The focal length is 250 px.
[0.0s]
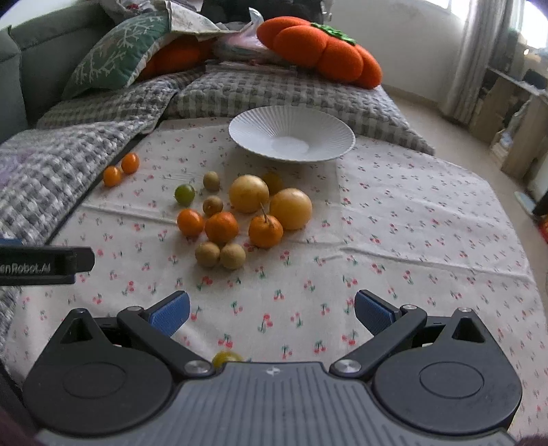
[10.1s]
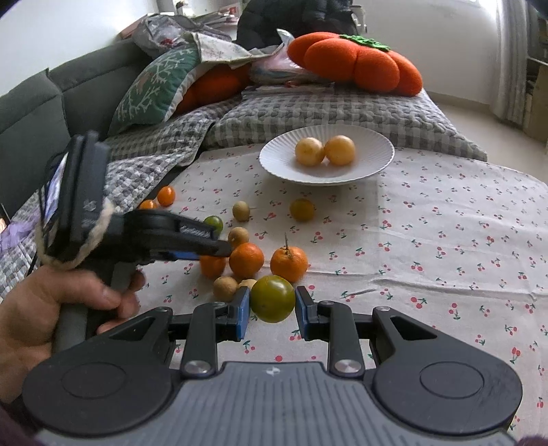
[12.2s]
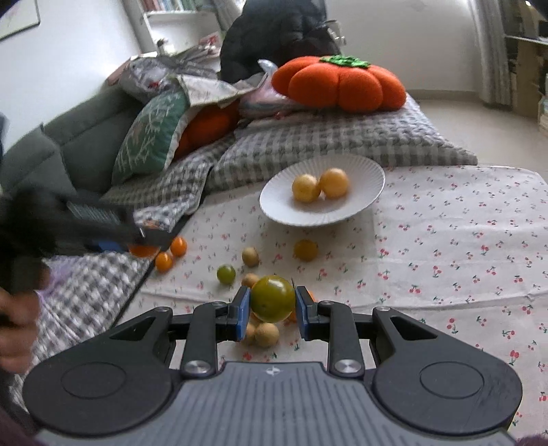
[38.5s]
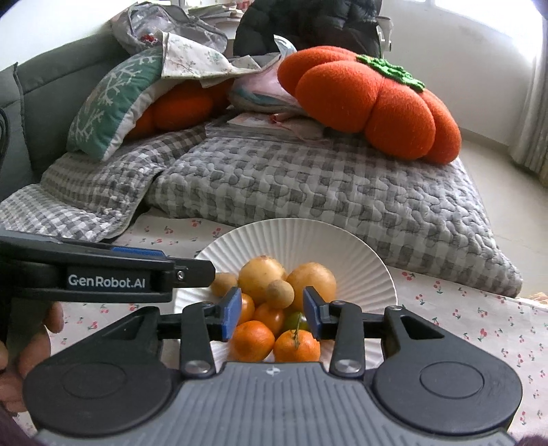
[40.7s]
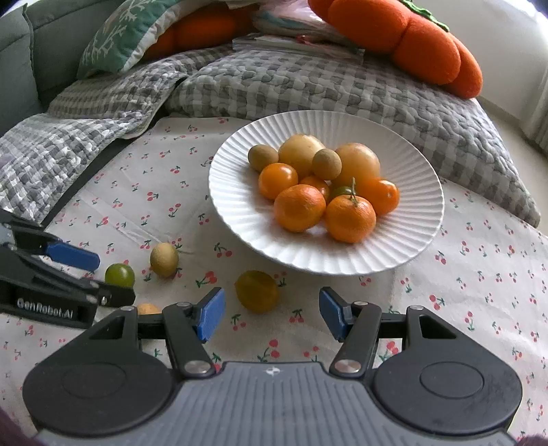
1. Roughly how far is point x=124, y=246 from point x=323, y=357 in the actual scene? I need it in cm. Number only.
20.4
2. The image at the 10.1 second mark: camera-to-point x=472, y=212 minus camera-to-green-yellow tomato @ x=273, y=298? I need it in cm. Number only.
15.2
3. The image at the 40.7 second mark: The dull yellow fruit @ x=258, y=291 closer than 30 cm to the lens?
Yes.
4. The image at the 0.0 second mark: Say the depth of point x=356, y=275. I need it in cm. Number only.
26.8
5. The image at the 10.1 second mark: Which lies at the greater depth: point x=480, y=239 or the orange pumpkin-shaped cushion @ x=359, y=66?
orange pumpkin-shaped cushion @ x=359, y=66
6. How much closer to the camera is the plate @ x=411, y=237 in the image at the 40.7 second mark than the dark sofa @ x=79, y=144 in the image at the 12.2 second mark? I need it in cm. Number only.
56.6
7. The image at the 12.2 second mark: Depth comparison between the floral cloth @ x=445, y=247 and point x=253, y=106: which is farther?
point x=253, y=106
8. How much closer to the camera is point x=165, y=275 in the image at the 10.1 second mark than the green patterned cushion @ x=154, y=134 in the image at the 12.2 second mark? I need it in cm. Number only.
30.5
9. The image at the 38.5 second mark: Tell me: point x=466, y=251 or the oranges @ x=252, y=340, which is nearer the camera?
oranges @ x=252, y=340
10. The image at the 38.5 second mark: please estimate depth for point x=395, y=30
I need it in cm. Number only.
133.2
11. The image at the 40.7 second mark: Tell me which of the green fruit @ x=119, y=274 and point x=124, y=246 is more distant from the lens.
point x=124, y=246
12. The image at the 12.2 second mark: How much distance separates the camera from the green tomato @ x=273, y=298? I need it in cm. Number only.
12.9
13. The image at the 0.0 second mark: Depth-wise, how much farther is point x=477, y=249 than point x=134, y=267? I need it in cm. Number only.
4.5
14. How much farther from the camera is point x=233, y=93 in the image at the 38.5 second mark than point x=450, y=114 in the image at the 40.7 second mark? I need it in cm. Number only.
26.8
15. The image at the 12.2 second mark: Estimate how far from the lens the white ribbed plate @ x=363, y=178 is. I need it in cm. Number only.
40.6
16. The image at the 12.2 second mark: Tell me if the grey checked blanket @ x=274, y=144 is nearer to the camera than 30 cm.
No.
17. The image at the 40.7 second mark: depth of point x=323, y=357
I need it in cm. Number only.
15.9
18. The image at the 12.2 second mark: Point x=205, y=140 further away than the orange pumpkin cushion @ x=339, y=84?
Yes.
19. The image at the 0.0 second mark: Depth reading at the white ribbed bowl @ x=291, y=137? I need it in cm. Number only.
44.5
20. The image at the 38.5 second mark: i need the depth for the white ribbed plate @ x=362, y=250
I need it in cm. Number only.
26.3
